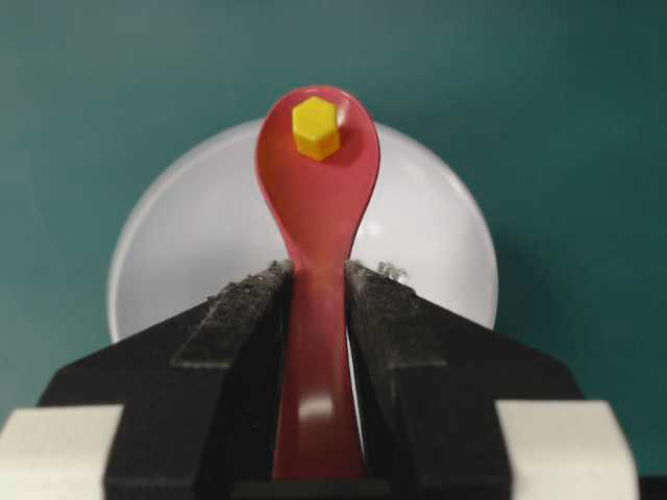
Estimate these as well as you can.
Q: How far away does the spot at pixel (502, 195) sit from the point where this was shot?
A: Its depth is about 360 mm.
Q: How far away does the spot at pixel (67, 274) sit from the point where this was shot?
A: Its depth is about 353 mm.
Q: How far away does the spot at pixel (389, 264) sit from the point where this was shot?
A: Its depth is about 322 mm.
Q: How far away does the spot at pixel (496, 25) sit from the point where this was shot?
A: Its depth is about 420 mm.
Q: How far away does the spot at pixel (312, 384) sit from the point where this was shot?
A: Its depth is about 152 mm.
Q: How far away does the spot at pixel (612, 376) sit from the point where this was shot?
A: Its depth is about 309 mm.
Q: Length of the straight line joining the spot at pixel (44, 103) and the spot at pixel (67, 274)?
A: Somewhere around 125 mm.
